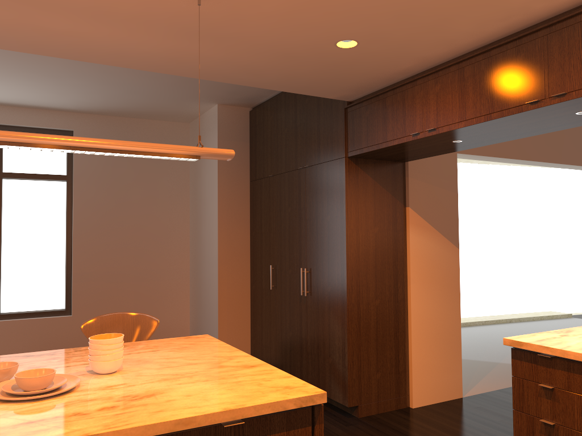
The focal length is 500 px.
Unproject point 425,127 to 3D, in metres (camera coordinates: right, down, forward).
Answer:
(0.89, -0.60, 3.36)

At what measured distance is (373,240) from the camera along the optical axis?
4248 mm

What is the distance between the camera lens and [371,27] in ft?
8.85

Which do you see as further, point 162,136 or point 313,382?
point 162,136

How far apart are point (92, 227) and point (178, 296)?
53.3 inches

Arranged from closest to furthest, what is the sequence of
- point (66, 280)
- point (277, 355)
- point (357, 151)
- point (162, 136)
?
point (357, 151) < point (277, 355) < point (66, 280) < point (162, 136)

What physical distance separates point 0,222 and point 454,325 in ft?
16.3

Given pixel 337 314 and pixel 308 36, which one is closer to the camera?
pixel 308 36

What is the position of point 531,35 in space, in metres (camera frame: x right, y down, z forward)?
(1.27, -0.97, 2.67)

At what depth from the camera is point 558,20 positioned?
8.25ft

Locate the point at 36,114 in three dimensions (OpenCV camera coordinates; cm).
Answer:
(-294, -120, 582)

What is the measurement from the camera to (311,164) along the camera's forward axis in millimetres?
4623

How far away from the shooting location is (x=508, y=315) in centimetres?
896

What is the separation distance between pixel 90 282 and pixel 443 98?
182 inches

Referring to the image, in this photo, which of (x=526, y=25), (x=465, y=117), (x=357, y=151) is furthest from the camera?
(x=357, y=151)

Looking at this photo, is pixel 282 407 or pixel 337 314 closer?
pixel 282 407

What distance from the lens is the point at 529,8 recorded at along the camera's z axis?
2.49 m

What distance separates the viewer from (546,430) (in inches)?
100

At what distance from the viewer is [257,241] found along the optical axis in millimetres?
5637

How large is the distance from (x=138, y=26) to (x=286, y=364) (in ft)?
11.4

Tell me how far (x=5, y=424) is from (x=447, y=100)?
284cm

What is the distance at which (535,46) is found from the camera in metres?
2.65

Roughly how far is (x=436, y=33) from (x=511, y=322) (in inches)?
282
